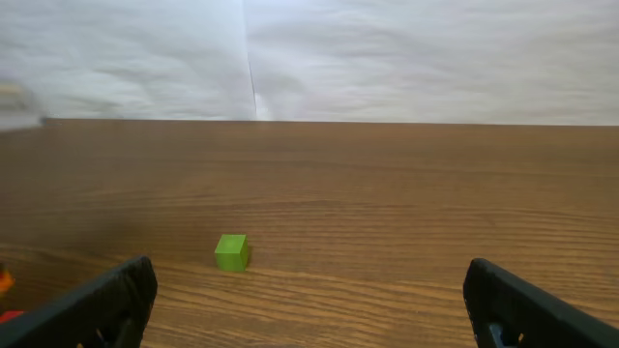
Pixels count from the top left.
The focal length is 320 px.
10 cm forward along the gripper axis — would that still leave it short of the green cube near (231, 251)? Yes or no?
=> Yes.
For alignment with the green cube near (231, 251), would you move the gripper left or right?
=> left
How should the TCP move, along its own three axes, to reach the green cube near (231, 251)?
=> 8.1 cm to the left, 14.4 cm down, 17.2 cm forward.
